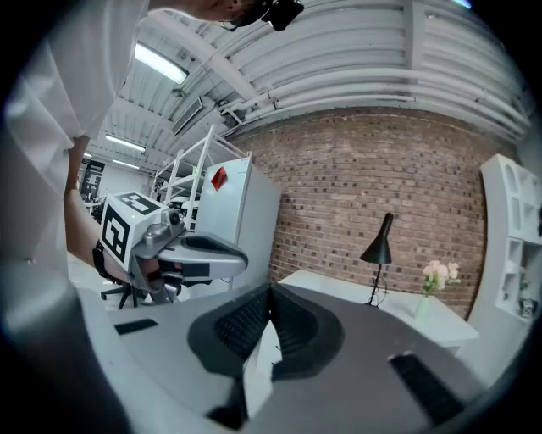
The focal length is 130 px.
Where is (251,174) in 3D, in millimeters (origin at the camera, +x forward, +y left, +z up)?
(857, 138, 288)

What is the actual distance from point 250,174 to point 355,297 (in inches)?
43.19

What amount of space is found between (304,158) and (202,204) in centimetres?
110.6

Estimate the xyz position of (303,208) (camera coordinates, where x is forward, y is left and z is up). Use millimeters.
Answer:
(1206, -314, 65)

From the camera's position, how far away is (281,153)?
1442mm

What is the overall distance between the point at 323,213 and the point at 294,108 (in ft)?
4.655

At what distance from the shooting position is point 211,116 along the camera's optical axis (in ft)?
5.327

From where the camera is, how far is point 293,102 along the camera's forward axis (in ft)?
3.843

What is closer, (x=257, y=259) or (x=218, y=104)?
(x=257, y=259)

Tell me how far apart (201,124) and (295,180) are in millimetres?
2008

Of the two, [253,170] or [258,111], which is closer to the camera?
[253,170]

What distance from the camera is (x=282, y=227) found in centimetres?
129.5

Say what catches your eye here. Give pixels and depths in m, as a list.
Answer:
- lamp [378, 245]: 0.454 m

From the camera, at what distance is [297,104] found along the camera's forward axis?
119.7 centimetres

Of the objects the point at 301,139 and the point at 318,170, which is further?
the point at 301,139

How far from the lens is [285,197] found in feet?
4.351

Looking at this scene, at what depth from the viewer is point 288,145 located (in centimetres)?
141.2

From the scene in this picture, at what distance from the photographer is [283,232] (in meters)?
1.284
